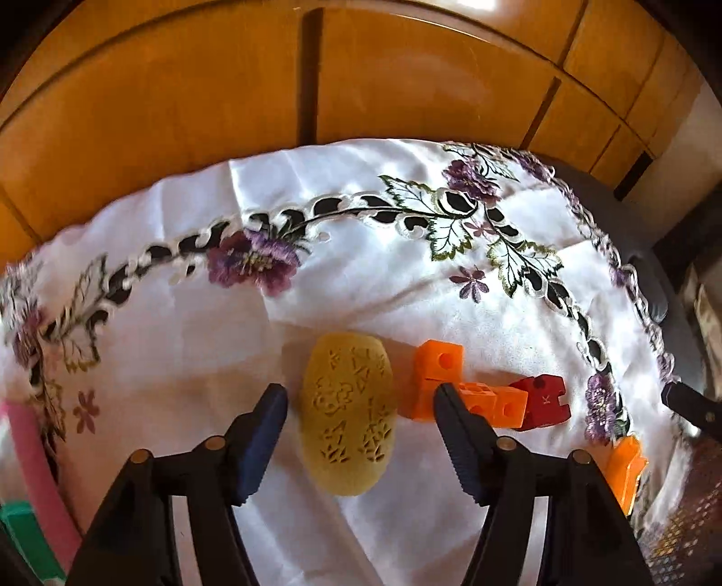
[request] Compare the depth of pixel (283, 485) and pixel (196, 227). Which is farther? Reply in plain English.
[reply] Pixel (196, 227) is deeper.
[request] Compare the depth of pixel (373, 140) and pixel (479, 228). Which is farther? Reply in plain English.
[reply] Pixel (373, 140) is deeper.
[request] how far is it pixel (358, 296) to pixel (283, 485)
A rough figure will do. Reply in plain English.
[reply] It comes to 0.11 metres.
